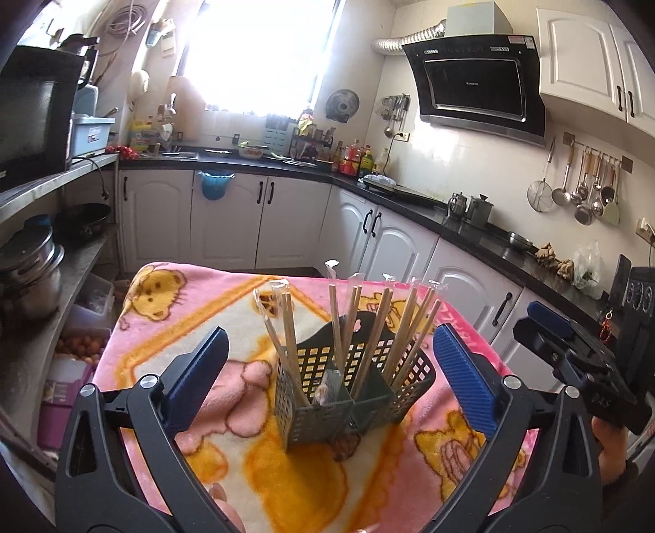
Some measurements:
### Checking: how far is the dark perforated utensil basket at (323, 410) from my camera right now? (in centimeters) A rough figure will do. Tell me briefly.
21 centimeters or so.

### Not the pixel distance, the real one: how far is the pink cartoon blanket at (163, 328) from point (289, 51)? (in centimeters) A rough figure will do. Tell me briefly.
approx 212 centimeters

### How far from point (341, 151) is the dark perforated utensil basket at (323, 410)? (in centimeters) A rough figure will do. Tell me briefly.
Just about 196 centimeters.

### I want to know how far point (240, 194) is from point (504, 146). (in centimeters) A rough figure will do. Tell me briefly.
Looks like 151 centimeters.

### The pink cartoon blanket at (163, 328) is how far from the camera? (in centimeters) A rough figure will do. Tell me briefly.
Around 36 centimeters.

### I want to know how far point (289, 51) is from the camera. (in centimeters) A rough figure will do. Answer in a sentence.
It's roughly 149 centimeters from the lens.

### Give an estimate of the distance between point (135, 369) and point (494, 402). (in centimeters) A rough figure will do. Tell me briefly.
About 41 centimeters.

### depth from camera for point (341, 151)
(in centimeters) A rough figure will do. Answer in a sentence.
I'd estimate 188 centimeters.

